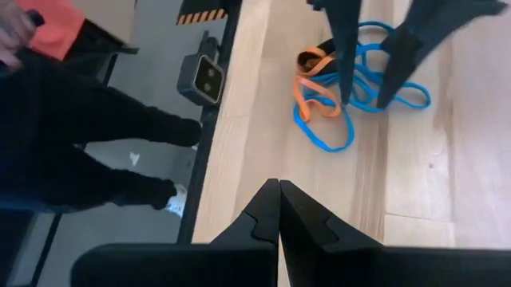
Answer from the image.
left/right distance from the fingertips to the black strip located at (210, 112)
0.068 metres left or so.
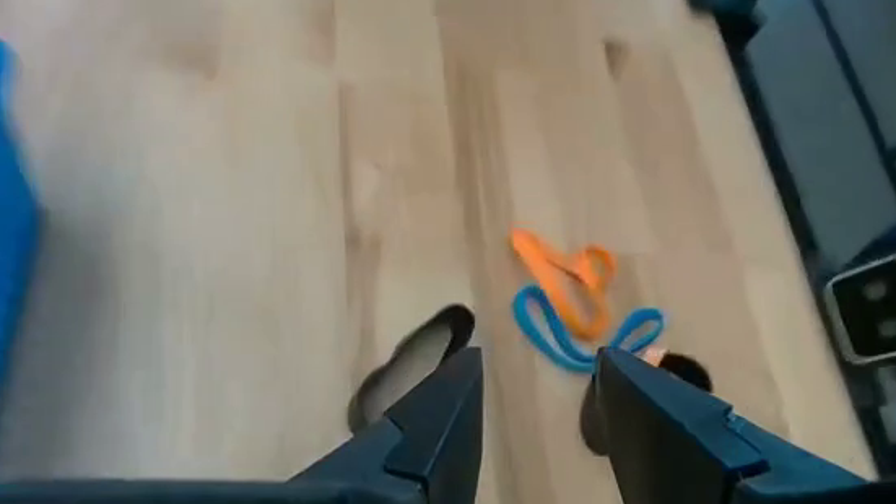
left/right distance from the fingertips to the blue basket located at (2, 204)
0.143 metres left or so.
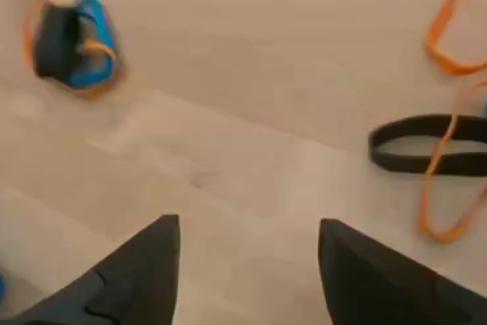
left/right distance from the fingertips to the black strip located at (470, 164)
0.107 metres right or so.
